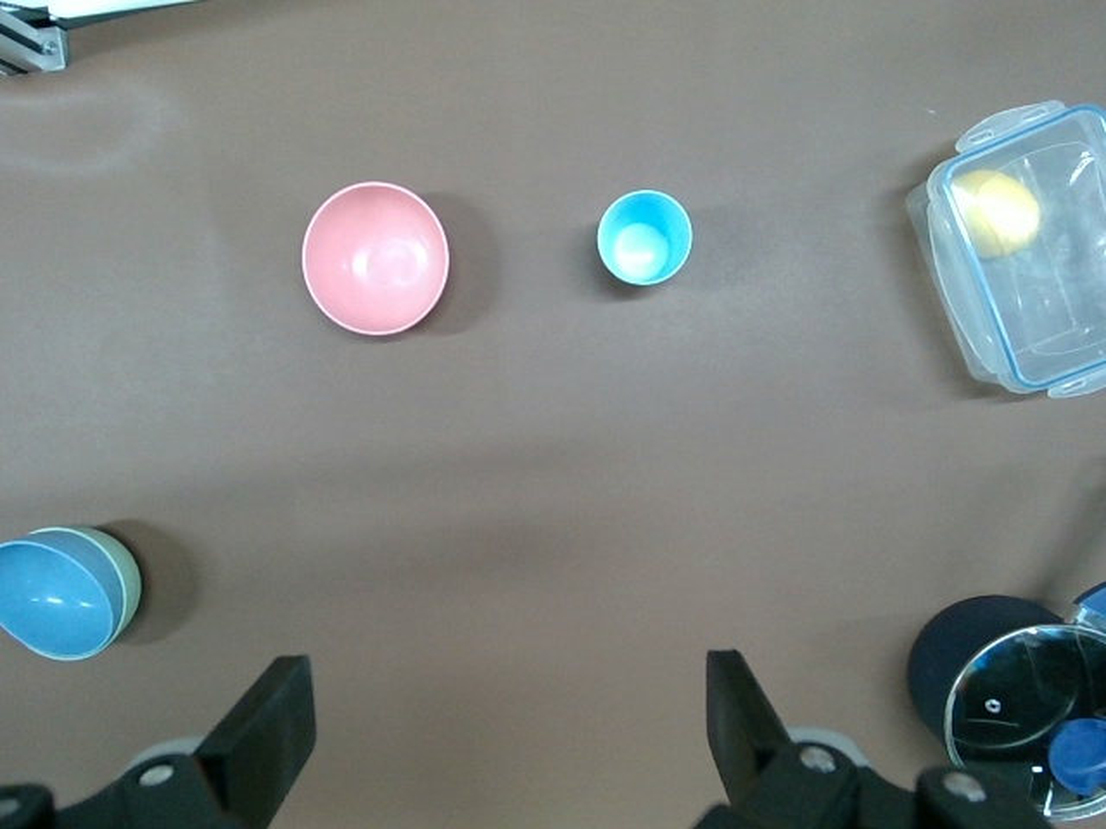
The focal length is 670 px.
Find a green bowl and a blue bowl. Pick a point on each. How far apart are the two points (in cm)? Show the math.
Green bowl: pixel (123, 575), depth ≈ 63.8 cm
Blue bowl: pixel (49, 598), depth ≈ 62.7 cm
Gap across the image ≈ 6.6 cm
Depth gap = 63.8 − 62.7 = 1.1 cm
Distance = √(gap across the image² + depth gap²) = √(6.6² + 1.1²) = 6.7 cm
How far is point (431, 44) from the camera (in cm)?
62.6
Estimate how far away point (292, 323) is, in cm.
66.3
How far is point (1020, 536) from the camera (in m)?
0.62
